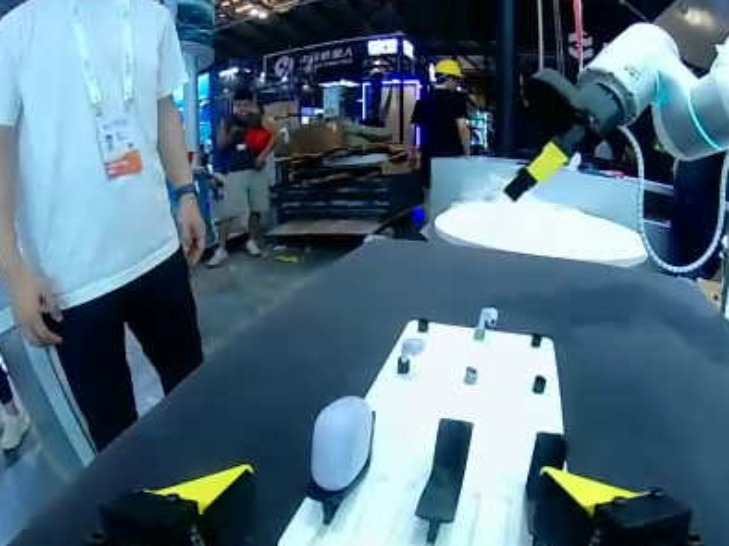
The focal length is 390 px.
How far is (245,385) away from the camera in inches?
12.76

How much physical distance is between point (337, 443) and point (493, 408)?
146 millimetres

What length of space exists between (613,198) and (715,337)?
3.468ft

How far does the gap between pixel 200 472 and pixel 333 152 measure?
9.893 feet

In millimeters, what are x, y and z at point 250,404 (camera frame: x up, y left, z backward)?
(-105, 95, -298)

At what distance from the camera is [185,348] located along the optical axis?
804 millimetres

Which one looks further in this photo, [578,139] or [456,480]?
[578,139]

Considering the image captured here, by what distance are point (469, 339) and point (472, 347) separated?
17 mm

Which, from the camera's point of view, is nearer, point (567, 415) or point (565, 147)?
point (567, 415)

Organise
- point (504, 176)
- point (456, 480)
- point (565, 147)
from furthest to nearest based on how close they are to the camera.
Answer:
point (504, 176) > point (565, 147) > point (456, 480)

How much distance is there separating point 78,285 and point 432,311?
0.588 m

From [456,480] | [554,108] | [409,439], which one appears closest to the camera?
[456,480]

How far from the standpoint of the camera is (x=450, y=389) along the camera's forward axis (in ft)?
0.983

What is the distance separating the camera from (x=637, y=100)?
36.7 cm

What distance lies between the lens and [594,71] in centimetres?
37.9

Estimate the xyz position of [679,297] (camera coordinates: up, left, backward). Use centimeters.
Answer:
(-1.9, -52.5, -49.6)

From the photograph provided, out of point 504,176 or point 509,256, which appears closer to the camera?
point 509,256

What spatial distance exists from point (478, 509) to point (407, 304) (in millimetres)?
317

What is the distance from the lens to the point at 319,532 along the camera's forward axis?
17.4cm

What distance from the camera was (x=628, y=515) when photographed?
0.054 m

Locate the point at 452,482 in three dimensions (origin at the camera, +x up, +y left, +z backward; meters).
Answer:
(-0.111, -0.046, -0.183)

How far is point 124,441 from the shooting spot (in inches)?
9.64

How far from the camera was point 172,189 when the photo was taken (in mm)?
780
